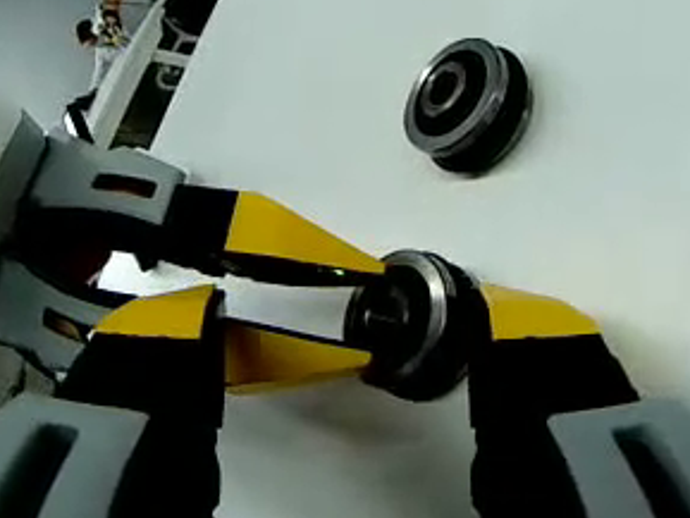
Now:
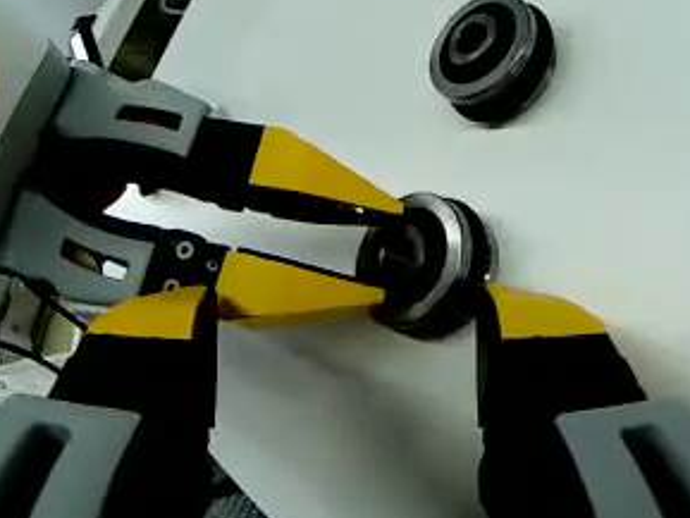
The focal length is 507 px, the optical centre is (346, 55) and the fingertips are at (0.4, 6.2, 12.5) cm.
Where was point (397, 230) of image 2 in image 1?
[381, 290]
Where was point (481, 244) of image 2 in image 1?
[466, 296]
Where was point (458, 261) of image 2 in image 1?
[444, 316]
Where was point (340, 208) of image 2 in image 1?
[320, 272]
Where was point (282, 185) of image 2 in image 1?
[259, 250]
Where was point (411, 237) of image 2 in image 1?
[395, 296]
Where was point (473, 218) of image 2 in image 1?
[457, 272]
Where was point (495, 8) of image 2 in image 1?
[464, 55]
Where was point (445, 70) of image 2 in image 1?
[419, 123]
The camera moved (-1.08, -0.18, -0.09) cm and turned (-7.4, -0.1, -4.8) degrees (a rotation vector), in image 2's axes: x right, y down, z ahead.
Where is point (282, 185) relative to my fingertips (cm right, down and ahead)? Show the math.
Match in image 1: (259, 250)
Lens distortion: too large to triangulate
Estimated depth ≈ 14.3 cm
Right of the camera = (x − centre x) × depth / focal length = (282 − 346) × 14.3 / 507 = -1.8 cm
Down from the camera = (y − centre y) × depth / focal length = (185 − 55) × 14.3 / 507 = 3.7 cm
Offset = (right, down, depth) − fingertips = (-1.8, 3.7, 14.3) − (0.4, 6.2, 12.5) = (-2.2, -2.5, 1.8) cm
Would the fingertips close on that exact spot? no
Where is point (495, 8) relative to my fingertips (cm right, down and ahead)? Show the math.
Match in image 1: (464, 55)
Lens distortion: too large to triangulate
Estimated depth ≈ 16.5 cm
Right of the camera ≈ 5.0 cm
Down from the camera ≈ -1.6 cm
Offset = (right, down, depth) − fingertips = (5.0, -1.6, 16.5) − (0.4, 6.2, 12.5) = (4.6, -7.8, 4.0) cm
Would the fingertips close on that exact spot? no
